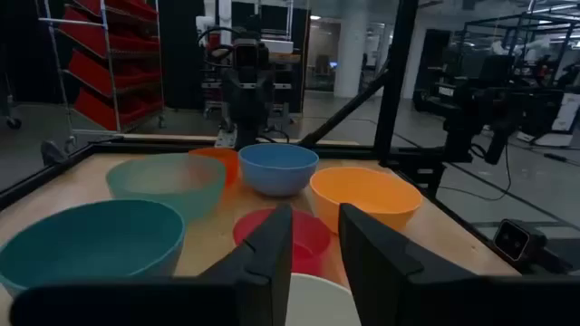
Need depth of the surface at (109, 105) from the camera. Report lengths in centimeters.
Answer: 276.1 centimeters, roughly.
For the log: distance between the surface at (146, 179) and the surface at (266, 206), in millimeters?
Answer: Just about 203 millimeters.
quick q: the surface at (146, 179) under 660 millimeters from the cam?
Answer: Yes.
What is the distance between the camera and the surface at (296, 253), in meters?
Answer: 0.379 meters or so.
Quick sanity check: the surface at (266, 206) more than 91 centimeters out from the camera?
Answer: No.
